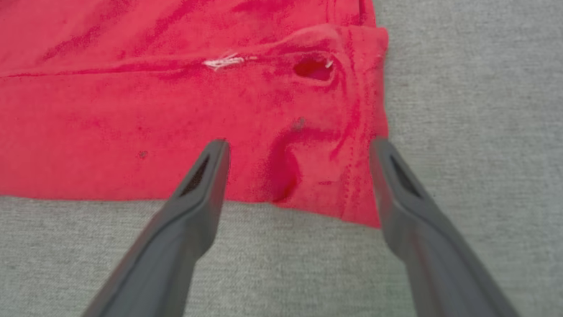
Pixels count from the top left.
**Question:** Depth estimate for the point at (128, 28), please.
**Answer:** 191 mm

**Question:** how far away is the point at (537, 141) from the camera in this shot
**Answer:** 150 mm

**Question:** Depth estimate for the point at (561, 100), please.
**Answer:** 154 mm

